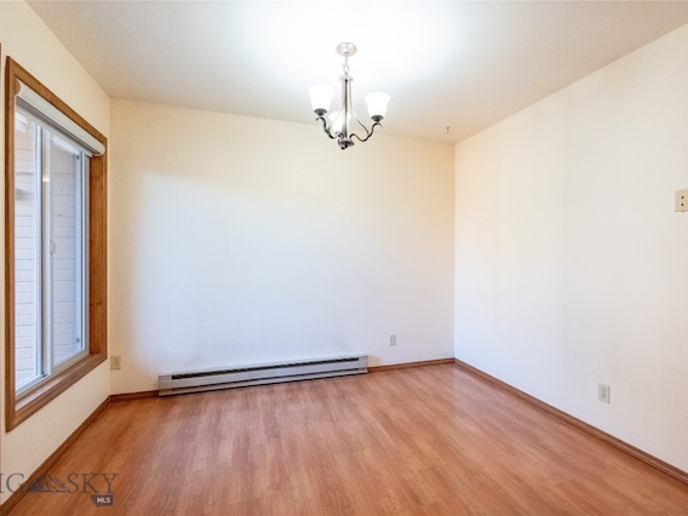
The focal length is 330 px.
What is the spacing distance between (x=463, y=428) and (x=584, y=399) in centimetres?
90

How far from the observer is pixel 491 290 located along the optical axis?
10.6ft

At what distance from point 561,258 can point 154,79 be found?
3.37 meters

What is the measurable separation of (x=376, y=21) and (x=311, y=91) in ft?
1.68

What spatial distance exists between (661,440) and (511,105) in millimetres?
2573

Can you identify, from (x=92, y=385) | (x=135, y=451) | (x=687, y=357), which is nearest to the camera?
(x=687, y=357)

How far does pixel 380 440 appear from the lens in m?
2.19

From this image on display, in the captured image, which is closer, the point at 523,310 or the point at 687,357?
the point at 687,357

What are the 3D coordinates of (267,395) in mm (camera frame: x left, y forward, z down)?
(671, 2931, 1211)

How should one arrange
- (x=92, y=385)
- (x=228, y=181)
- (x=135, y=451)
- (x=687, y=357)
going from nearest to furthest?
(x=687, y=357), (x=135, y=451), (x=92, y=385), (x=228, y=181)

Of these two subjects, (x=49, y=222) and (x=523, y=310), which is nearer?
(x=49, y=222)

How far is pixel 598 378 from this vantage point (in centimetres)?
220

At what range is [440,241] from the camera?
373 cm

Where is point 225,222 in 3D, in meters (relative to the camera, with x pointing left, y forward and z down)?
(1.08, 3.09, -0.33)

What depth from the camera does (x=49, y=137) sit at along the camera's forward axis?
2165mm

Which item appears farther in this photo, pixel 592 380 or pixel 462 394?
pixel 462 394

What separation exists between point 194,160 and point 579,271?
10.8 ft

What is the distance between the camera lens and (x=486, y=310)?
3295 mm

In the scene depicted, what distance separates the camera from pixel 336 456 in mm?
2024

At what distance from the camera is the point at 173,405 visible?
2771mm

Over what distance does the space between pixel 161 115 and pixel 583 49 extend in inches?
126

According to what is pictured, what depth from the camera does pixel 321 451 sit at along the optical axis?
2.08 meters

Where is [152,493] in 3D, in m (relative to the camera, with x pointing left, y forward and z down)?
(0.98, 1.74, 1.21)
